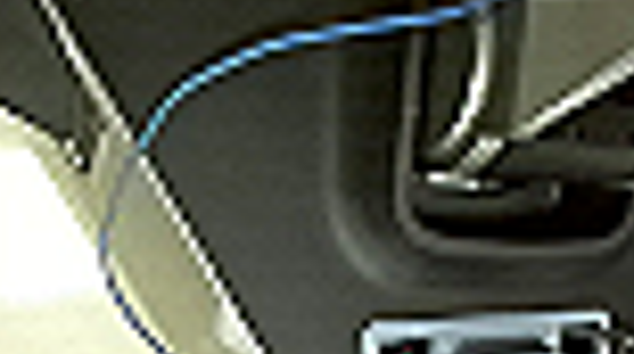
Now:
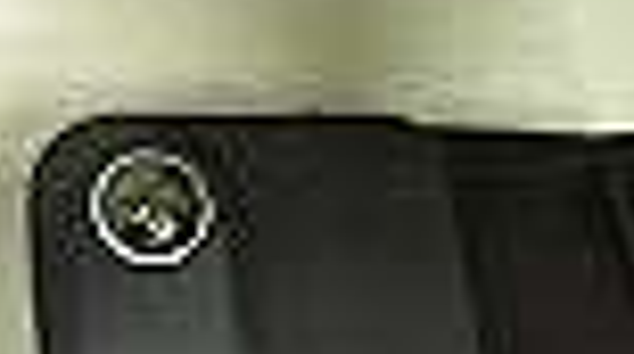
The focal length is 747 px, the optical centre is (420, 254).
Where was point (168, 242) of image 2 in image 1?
out of view
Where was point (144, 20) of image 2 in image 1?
out of view
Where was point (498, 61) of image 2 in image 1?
out of view
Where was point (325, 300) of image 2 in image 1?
out of view
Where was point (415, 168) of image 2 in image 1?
out of view
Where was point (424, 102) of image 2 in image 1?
out of view
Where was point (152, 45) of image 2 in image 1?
out of view
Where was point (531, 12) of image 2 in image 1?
out of view
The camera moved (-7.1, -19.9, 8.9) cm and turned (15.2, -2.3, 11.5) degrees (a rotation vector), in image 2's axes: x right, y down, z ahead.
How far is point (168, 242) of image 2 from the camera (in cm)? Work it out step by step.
Match in image 1: out of view, so can't triangulate
Depth by eye ≈ 36.4 cm
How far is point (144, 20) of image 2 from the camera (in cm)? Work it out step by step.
Match in image 1: out of view, so can't triangulate
Depth by eye ≈ 68.2 cm
